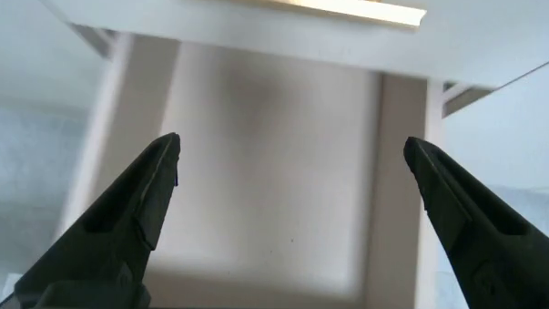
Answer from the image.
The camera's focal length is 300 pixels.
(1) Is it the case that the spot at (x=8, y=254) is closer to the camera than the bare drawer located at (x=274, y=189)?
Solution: no
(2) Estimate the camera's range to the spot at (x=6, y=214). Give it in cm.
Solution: 75.8 cm
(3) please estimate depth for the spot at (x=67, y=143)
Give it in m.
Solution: 0.795 m
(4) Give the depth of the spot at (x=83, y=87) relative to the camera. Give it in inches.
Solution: 17.8 in
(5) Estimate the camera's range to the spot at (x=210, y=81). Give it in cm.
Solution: 45.2 cm
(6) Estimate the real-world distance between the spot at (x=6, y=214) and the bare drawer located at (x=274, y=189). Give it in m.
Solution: 0.765 m
